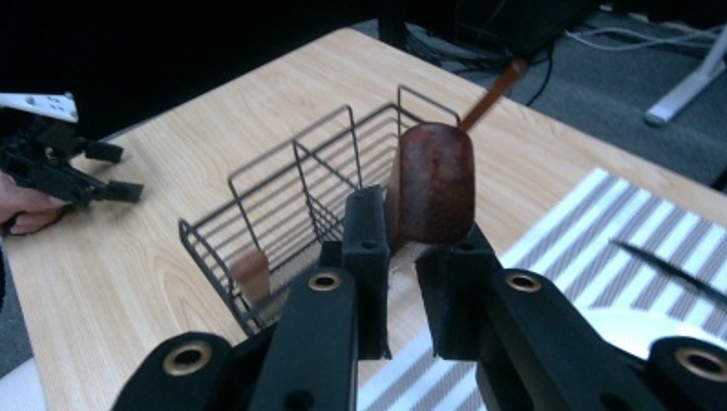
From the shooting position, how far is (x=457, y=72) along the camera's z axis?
165.2 centimetres

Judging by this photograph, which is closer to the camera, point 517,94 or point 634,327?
point 634,327

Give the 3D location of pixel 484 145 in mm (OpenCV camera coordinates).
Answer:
(150, -75, 490)

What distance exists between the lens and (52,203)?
16.92 inches

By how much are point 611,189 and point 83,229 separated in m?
0.595

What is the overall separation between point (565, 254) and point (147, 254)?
0.428 metres

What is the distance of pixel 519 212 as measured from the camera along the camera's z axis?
16.37 inches

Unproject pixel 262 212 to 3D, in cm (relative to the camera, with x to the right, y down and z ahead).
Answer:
(-11.5, 0.8, 44.9)

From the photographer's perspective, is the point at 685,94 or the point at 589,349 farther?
the point at 685,94

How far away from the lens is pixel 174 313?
37.4 cm

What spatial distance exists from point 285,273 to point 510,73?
26.7 cm

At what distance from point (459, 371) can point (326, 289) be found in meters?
0.286

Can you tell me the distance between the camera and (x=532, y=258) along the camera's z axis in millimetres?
379

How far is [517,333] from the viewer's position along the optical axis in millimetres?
61

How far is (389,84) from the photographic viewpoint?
0.596m

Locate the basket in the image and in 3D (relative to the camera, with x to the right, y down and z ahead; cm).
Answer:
(285, 203), at (-8.9, -0.2, 45.3)

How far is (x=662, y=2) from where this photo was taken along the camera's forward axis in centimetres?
177.6

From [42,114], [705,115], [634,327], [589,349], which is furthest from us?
[705,115]
